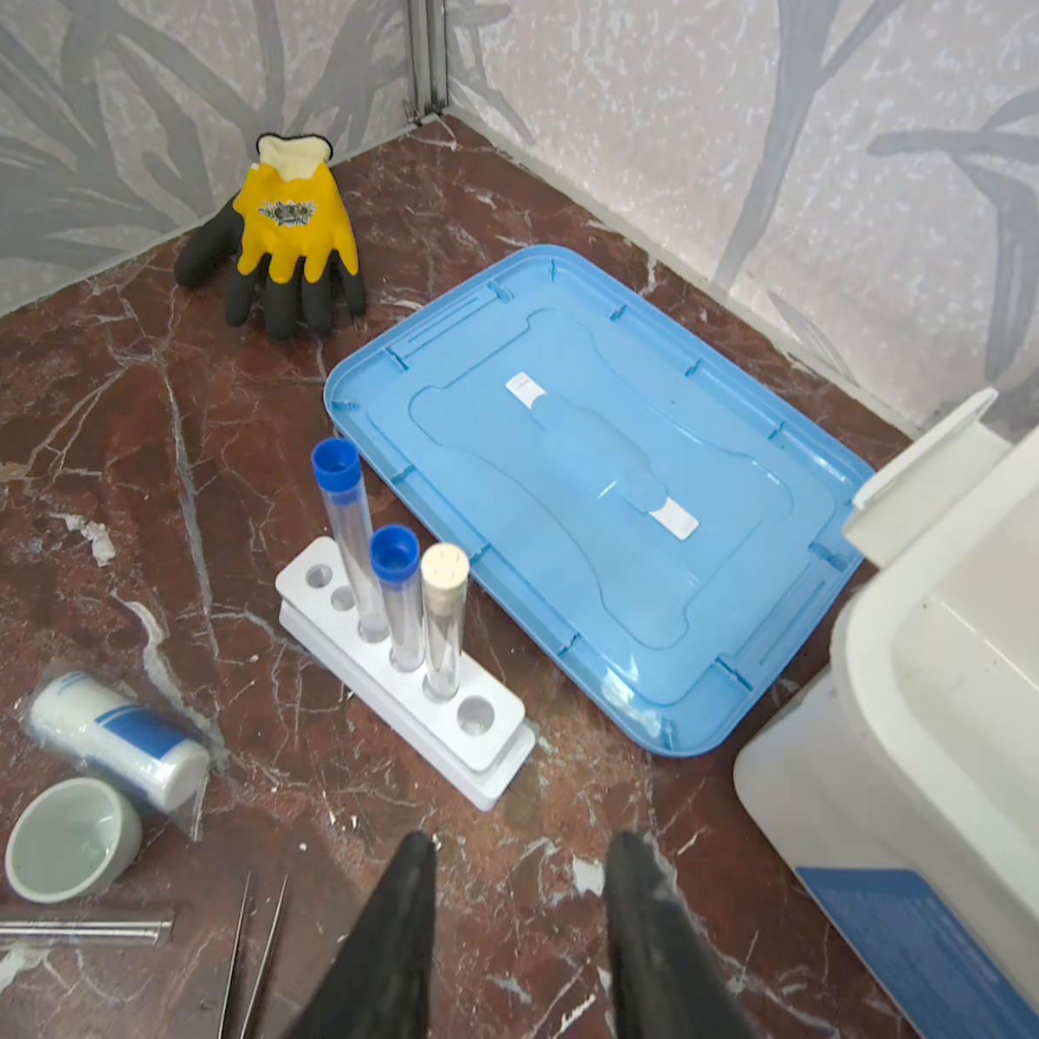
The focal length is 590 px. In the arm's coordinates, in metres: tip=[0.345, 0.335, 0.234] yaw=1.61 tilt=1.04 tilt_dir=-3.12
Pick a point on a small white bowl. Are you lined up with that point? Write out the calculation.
Small white bowl: pixel (76, 838)
Going straight down, the gripper lands at: (491, 901)
Offset right in the image ≈ -0.185 m
Offset up in the image ≈ 0.023 m
Image right, in the arm's axes = (cos(yaw), sin(yaw)) = (cos(1.61), sin(1.61)) = (-0.039, 0.999)
Image up, in the arm's axes = (-sin(yaw), cos(yaw)) = (-0.999, -0.039)
Move = offset right × image right + offset up × image up = -0.185 × (-0.039, 0.999) + 0.023 × (-0.999, -0.039) = (-0.016, -0.186) m
Target = tip + move = (0.345, 0.335) + (-0.016, -0.186) = (0.329, 0.149) m
Distance to move = √((-0.016)² + (-0.186)²) = 0.187 m
Lined up (within 0.02 m)? 0.187 ≥ 0.02, so no
